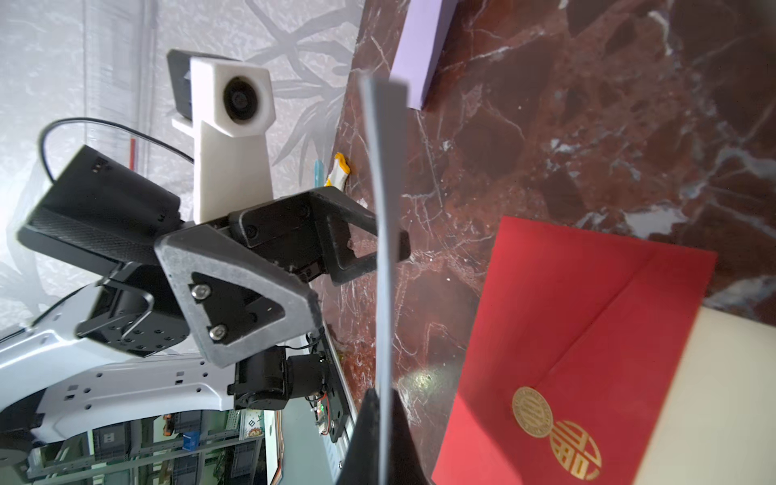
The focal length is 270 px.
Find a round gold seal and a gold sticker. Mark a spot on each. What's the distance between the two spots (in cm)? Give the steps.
Round gold seal: pixel (532, 410), depth ≈ 17.3 cm
Gold sticker: pixel (575, 448), depth ≈ 15.0 cm
Difference across the image ≈ 1.3 cm
Depth difference = 17.3 - 15.0 = 2.3 cm
Distance = sqrt(difference across the image^2 + depth difference^2) = sqrt(1.3^2 + 2.3^2) = 2.6 cm
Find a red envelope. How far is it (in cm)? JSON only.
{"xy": [591, 300], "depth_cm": 15.1}
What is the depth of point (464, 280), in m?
0.235
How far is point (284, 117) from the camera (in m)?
0.585
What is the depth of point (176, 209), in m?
0.198
